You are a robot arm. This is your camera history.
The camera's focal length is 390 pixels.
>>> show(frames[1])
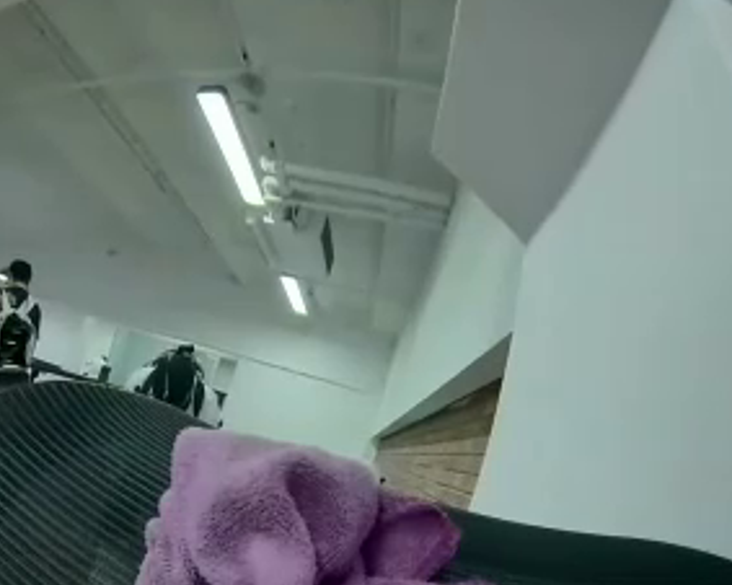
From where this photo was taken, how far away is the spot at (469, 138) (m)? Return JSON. {"estimate_m": 0.589}
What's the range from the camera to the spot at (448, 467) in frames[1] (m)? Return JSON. {"estimate_m": 1.394}
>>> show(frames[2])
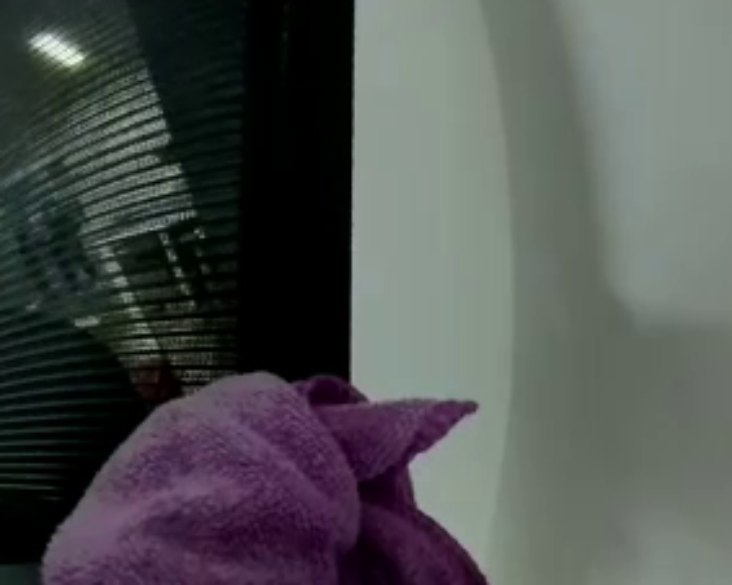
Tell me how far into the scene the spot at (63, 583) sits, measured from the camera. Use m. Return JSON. {"estimate_m": 0.041}
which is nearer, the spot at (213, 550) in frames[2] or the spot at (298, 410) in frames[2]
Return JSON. {"estimate": "spot at (213, 550) in frames[2]"}
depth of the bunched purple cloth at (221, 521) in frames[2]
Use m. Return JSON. {"estimate_m": 0.061}
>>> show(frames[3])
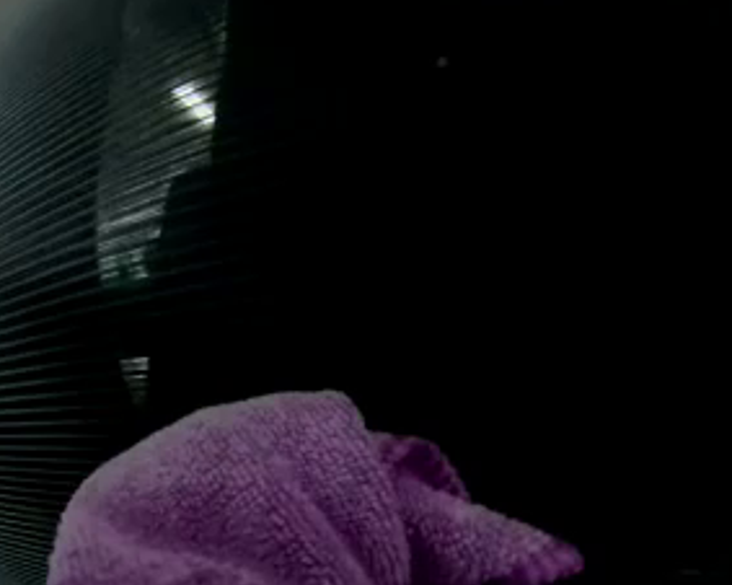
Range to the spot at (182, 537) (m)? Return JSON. {"estimate_m": 0.061}
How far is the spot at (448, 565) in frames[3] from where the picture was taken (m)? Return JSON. {"estimate_m": 0.080}
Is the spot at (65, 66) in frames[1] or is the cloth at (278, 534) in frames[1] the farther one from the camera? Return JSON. {"estimate": "spot at (65, 66) in frames[1]"}
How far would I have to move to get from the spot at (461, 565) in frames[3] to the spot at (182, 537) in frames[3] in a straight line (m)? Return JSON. {"estimate_m": 0.067}
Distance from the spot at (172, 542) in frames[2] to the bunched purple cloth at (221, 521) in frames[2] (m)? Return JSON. {"estimate_m": 0.011}
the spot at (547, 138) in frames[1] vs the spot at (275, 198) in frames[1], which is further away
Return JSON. {"estimate": "spot at (275, 198) in frames[1]"}
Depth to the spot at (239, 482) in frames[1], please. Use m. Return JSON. {"estimate_m": 0.088}
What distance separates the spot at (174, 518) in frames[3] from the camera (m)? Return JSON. {"estimate_m": 0.062}
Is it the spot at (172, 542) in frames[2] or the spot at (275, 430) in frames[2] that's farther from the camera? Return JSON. {"estimate": "spot at (275, 430) in frames[2]"}
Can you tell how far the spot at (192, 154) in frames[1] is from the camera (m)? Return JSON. {"estimate_m": 3.374}
